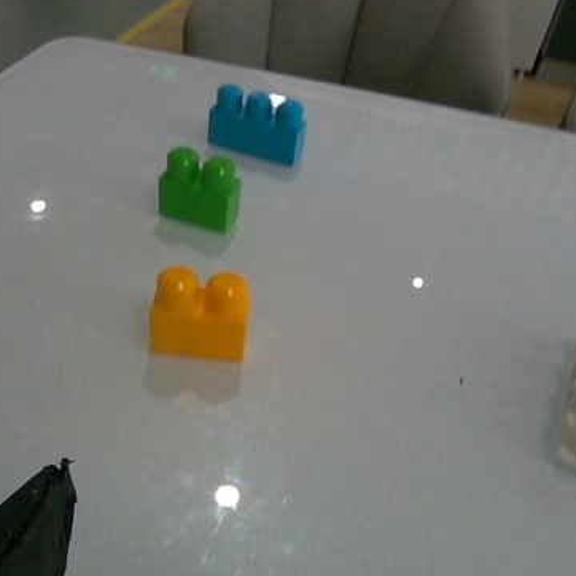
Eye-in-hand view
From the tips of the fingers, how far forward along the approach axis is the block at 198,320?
27.6 cm
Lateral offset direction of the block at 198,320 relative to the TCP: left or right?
Left
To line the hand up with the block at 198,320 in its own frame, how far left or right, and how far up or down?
Left: 4.5 cm, then down: 13.4 cm
